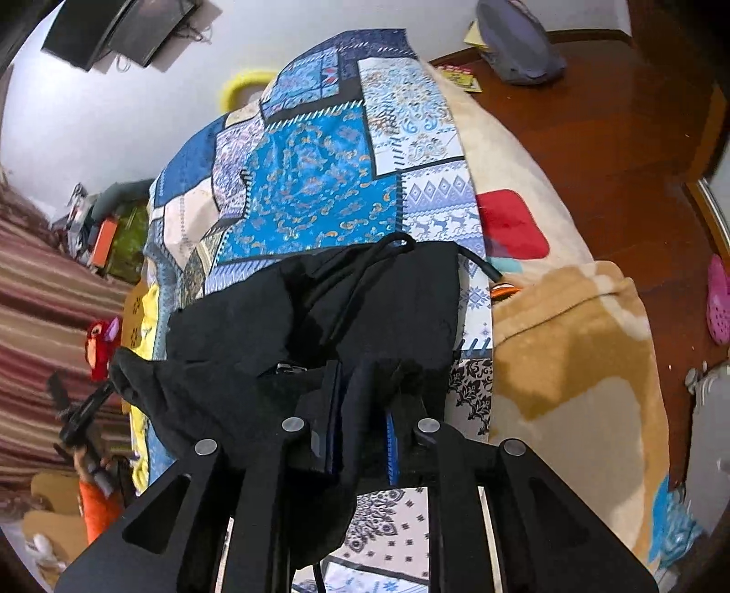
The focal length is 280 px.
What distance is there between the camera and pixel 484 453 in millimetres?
70

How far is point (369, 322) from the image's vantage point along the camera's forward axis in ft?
0.733

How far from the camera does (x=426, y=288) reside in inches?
8.56

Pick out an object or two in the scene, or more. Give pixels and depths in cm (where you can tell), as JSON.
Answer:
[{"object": "beige blanket", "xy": [570, 346], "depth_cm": 16.2}, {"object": "grey bag", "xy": [515, 41]}]

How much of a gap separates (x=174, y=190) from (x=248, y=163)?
0.300m

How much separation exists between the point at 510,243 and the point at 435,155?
5.58 inches

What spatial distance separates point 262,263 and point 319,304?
0.442 feet

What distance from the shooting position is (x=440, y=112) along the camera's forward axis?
314 mm

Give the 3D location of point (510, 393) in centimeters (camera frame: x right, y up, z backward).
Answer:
(11.2, -6.6, -17.3)

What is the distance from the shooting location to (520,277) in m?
0.204

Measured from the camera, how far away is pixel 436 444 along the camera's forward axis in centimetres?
7.0

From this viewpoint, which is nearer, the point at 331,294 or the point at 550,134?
the point at 331,294

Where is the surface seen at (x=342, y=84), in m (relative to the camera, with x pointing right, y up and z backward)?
(-0.021, 0.360, -0.363)

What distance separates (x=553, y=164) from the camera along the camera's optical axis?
2.059 ft

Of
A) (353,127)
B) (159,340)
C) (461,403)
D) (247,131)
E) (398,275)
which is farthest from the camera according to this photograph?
(159,340)

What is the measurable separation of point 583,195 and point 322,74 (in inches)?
29.39

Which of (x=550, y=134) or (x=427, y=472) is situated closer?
(x=427, y=472)

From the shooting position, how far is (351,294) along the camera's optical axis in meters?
0.230
